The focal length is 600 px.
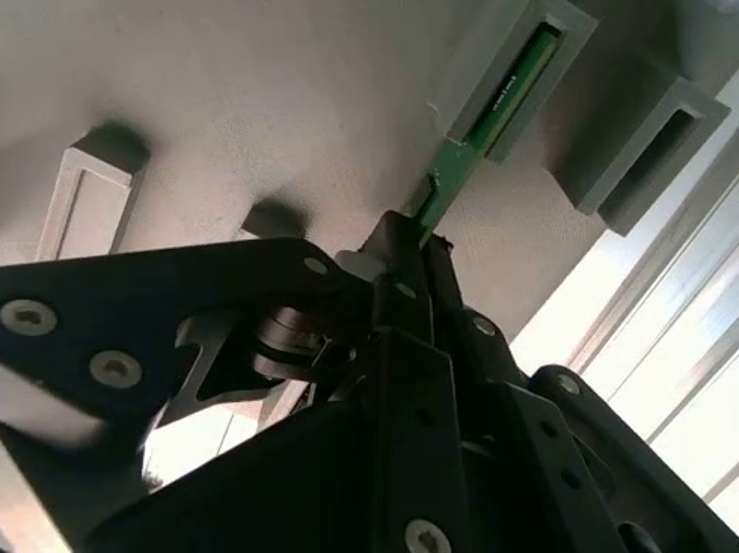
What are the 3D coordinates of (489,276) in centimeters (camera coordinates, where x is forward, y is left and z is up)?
(17.6, -3.5, 0.0)

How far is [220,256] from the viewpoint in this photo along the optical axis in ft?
0.346

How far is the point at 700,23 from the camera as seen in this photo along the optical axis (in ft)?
0.459

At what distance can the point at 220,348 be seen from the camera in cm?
10.4

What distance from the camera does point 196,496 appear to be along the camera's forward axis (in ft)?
0.218

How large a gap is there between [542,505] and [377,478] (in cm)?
2.4

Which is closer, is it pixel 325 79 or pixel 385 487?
pixel 385 487

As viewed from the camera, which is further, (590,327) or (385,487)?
(590,327)

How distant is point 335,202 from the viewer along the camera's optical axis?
16.5 centimetres

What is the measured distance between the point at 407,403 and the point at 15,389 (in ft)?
0.162

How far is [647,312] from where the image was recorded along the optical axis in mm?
188

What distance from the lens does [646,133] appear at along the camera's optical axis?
131 mm

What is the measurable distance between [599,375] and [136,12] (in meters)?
0.175

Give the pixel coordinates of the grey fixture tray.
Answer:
(219, 62)

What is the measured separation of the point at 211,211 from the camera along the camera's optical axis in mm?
168

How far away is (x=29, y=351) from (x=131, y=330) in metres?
0.014

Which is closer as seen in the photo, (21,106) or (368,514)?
(368,514)

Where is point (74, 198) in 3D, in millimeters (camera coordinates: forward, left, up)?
(157, 78, 21)
